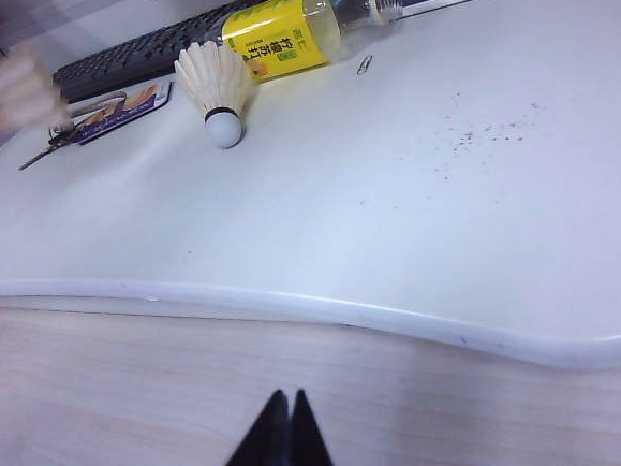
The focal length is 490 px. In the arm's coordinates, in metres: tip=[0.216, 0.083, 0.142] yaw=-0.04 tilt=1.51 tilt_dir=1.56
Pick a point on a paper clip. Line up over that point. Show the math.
Paper clip: at (364, 64)
Spot straight below the gripper: below the image
Error right in the image ≈ 0.001 m
Error up in the image ≈ 0.329 m
Image right, in the arm's axes = (cos(yaw), sin(yaw)) = (cos(-0.04), sin(-0.04)) = (0.999, -0.040)
Image up, in the arm's axes = (-sin(yaw), cos(yaw)) = (0.040, 0.999)
Move = error right × image right + error up × image up = 0.001 × (0.999, -0.040) + 0.329 × (0.040, 0.999) = (0.014, 0.329) m
Target = tip + move = (0.216, 0.083) + (0.014, 0.329) = (0.230, 0.412) m
Length of the move = √(0.014² + 0.329²) = 0.329 m
Lined up before the move (within 0.02 m)? 0.329 ≥ 0.02, so no
